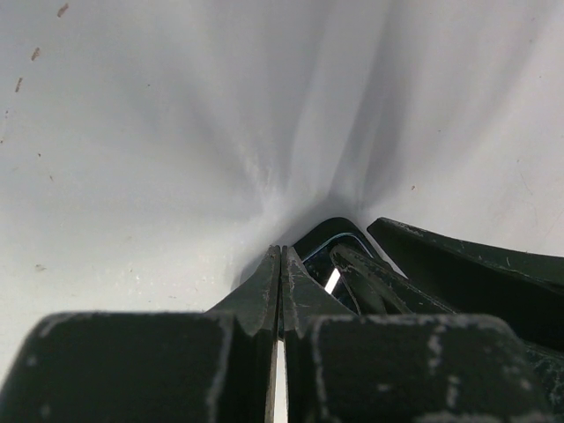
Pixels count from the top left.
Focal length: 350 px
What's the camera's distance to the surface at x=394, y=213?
19.3 centimeters.
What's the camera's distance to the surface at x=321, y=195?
16.8 centimeters.
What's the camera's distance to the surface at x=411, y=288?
13.4 centimeters.
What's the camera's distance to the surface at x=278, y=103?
13.5 centimeters.
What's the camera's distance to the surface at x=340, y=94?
14.2 centimeters.
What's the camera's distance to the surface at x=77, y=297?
15.1 centimeters.
